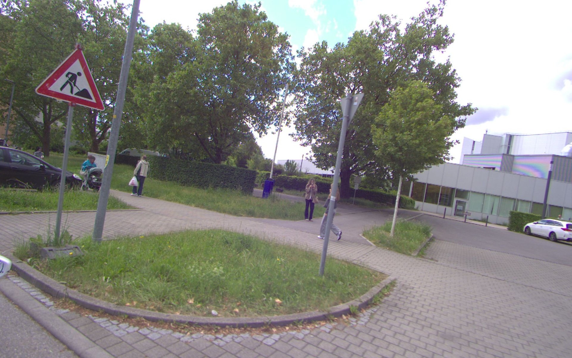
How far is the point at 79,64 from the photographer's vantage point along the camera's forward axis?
4.07 metres

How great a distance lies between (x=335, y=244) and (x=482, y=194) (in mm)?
33866

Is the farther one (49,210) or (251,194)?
(251,194)

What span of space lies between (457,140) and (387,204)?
790 centimetres

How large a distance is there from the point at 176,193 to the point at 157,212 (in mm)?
5174

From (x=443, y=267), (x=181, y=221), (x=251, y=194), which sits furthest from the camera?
(x=251, y=194)

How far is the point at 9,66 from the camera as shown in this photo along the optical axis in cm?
2784

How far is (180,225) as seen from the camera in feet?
25.9

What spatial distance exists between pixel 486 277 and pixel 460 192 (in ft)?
112

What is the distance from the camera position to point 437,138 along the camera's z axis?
972 cm

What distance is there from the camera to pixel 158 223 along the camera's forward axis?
7.66 m

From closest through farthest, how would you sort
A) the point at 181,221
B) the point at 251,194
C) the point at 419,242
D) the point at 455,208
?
the point at 181,221, the point at 419,242, the point at 251,194, the point at 455,208

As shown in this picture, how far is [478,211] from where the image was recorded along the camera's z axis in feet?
112

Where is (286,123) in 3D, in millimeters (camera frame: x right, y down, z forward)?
(-80, -5734, 27761)

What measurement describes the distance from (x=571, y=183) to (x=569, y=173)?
594cm

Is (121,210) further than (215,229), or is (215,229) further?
(121,210)

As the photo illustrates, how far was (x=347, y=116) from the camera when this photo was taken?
461cm

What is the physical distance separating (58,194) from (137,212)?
2.72 metres

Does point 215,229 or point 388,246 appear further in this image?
point 388,246

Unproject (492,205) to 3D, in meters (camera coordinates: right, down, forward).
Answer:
(23.70, 2.03, 34.03)

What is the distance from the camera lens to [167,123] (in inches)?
696

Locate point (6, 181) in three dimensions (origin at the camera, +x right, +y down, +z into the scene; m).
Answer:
(-8.87, -0.18, 9.29)

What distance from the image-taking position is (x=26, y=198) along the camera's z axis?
7506 mm
